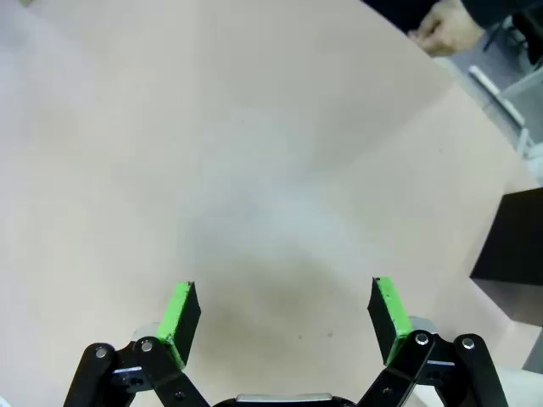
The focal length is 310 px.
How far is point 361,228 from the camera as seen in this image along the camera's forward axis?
0.265 meters

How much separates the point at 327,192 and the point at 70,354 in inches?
10.97

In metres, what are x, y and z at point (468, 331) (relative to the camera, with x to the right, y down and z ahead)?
(0.217, 0.134, 0.273)

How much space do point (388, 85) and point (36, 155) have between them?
0.354 metres

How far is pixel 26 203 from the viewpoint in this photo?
0.735 feet

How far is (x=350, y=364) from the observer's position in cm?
25.3

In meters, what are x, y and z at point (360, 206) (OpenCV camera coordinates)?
(0.079, -0.004, 0.267)

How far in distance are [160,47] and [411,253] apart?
0.309 metres

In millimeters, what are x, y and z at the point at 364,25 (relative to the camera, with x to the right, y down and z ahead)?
(102, -205, 287)

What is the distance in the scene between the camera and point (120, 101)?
0.245 meters

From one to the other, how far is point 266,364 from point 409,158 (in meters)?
0.232

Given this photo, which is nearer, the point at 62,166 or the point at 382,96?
the point at 62,166

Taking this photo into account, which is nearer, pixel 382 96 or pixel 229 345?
pixel 229 345

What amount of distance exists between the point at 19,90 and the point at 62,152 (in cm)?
10.6

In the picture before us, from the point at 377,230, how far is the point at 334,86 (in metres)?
0.140

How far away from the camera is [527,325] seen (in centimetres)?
28.8

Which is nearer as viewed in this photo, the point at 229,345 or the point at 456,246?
the point at 229,345

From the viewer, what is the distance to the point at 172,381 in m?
0.077

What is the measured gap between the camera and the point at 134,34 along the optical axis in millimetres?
251

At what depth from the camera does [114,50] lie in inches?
9.74

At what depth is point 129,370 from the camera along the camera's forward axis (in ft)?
0.267
